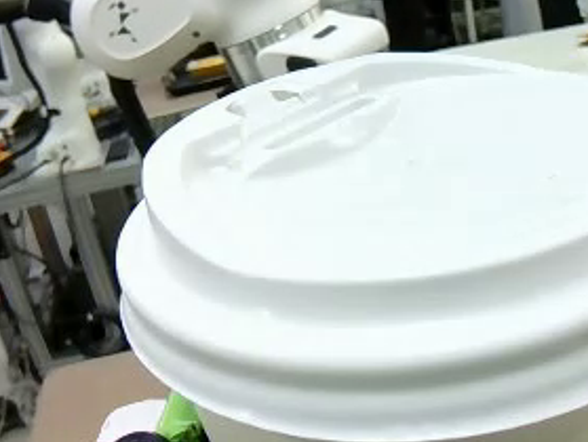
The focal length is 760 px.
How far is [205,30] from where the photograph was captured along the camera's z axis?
537 millimetres

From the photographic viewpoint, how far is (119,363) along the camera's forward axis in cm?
97.1

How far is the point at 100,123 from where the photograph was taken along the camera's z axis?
250.7 centimetres

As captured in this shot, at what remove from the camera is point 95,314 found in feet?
7.45

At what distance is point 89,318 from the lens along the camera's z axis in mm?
2272

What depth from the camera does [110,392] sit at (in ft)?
3.02
